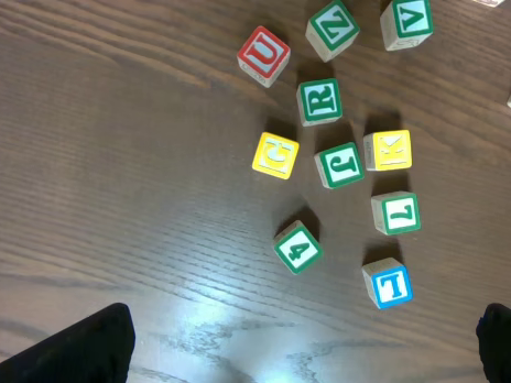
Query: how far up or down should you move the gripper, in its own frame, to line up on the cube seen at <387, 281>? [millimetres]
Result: 117 down
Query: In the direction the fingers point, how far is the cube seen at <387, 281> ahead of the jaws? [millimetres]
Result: 162
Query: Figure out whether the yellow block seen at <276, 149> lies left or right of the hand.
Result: left
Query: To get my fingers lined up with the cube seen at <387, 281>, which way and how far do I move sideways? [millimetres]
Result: 69 right
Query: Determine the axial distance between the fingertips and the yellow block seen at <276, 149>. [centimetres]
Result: 19.4
